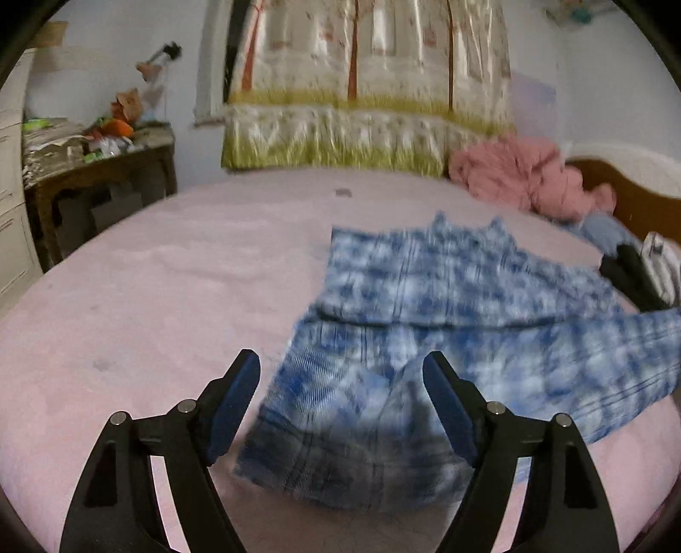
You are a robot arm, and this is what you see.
Q: Tell me the distance from the viewpoint to the patterned curtain near (362, 85). Report lengths in cm.
A: 100.3 centimetres
Q: Tell me the distance from the viewpoint to point (213, 257). Report lengths in cm.
A: 36.4 centimetres
Q: Tell me the distance from the viewpoint to point (284, 132). Report lengths in cm.
A: 107.9 centimetres
Q: Tell me the distance from the viewpoint to point (177, 390). Report lengths in cm.
A: 16.5 centimetres
Q: Tell me the distance from the viewpoint to the pink bed sheet near (149, 297). Report lengths in cm.
A: 26.5 centimetres
Q: Tell me the distance from the viewpoint to point (361, 107). Report lengths in cm.
A: 106.4 centimetres
Q: Could you check which is nearer to the camera, point (355, 100) or point (331, 183)?
A: point (331, 183)
Q: Tell me how far into the scene point (497, 232) sits, measured from the camera. Report lengths in cm.
A: 49.1 centimetres
